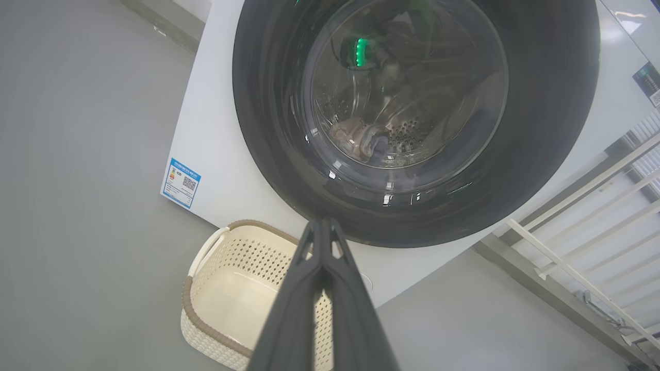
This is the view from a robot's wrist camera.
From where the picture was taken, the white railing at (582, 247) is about 50.8 in away.
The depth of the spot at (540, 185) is 14.0 in.
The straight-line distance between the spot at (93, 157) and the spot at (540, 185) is 34.4 in.
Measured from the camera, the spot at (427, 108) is 15.0 in away.
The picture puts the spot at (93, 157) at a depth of 21.8 in.
